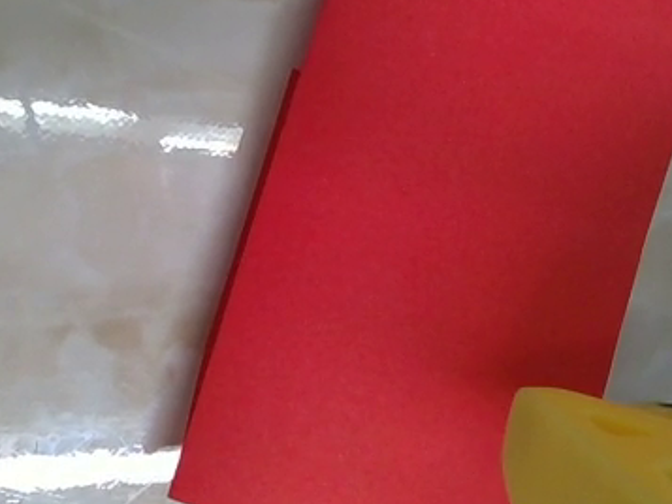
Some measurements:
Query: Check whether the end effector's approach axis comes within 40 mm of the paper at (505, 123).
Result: No.
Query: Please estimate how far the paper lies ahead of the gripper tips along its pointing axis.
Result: Roughly 93 mm.
